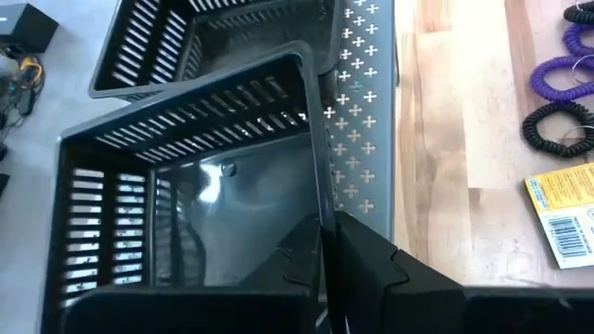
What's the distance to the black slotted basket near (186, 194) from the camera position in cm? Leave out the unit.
19.5
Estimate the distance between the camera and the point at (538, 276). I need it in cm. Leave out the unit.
23.0
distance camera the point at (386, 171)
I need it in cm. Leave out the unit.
15.9
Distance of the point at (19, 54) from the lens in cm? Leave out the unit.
232.4
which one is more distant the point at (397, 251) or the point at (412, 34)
point at (412, 34)
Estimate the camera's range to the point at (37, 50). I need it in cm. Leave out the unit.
226.5
